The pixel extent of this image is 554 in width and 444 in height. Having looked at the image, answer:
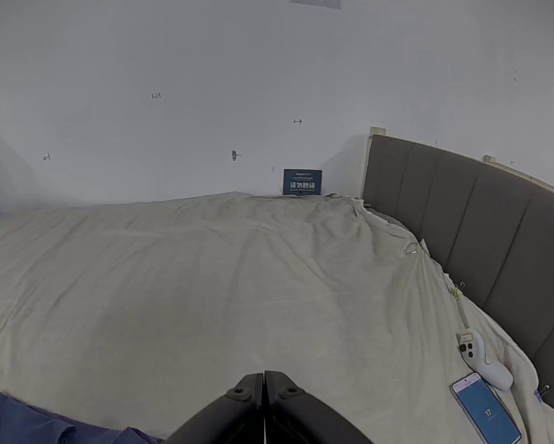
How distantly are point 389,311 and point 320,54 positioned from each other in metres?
1.06

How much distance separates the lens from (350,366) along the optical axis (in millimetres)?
357

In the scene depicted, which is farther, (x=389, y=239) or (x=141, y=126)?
(x=141, y=126)

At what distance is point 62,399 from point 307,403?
0.42 meters

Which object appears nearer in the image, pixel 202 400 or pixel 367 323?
pixel 202 400

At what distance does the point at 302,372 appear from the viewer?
350 millimetres

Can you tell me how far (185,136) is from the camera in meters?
1.08

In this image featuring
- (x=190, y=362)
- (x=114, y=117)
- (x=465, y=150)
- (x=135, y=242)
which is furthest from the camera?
(x=465, y=150)

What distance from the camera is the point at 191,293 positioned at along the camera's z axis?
50.4cm

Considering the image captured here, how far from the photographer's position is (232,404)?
0.231ft

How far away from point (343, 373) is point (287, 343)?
0.10 meters

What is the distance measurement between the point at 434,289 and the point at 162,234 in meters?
0.75

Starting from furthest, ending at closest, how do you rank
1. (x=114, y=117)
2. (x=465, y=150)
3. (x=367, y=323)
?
(x=465, y=150), (x=114, y=117), (x=367, y=323)

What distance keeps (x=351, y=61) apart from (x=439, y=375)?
119.7cm

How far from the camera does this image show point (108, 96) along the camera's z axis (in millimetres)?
957

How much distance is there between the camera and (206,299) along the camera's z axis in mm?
490

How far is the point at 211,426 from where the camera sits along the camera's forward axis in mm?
58

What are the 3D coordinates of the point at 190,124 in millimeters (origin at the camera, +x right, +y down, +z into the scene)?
(-368, -432, 1068)

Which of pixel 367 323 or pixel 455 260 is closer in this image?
pixel 367 323

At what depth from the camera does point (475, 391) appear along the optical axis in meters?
0.28

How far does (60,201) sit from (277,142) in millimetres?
1149

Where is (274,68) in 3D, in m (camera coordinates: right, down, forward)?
(-0.006, -0.658, 1.023)

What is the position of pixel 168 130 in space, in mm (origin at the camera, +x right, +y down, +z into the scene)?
(-468, -413, 1062)
